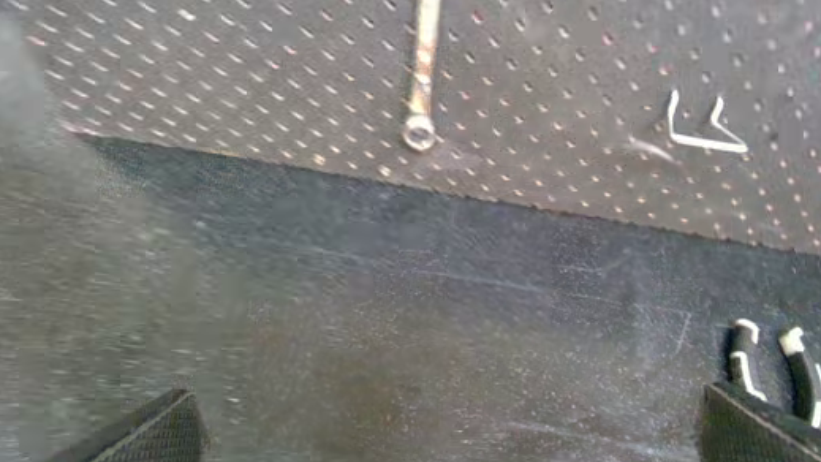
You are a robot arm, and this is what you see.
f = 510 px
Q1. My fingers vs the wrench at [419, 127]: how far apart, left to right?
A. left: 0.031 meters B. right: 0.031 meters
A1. A. left: 0.031 meters

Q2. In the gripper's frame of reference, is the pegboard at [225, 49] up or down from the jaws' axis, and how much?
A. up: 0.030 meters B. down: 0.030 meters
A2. A. up: 0.030 meters

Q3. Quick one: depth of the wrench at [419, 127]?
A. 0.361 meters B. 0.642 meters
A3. A. 0.361 meters

